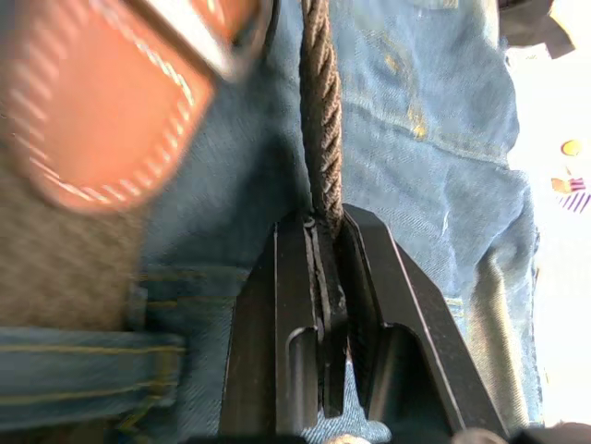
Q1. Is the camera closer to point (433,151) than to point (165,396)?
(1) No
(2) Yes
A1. 1

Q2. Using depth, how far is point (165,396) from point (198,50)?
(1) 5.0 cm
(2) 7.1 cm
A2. 2

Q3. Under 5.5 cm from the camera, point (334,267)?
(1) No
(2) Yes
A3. 1

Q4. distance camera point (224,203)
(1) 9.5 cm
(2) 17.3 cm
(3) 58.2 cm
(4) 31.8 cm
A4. 1

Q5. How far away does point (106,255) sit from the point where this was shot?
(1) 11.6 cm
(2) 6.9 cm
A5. 2

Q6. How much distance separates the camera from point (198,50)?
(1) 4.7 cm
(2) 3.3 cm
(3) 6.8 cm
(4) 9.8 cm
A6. 3

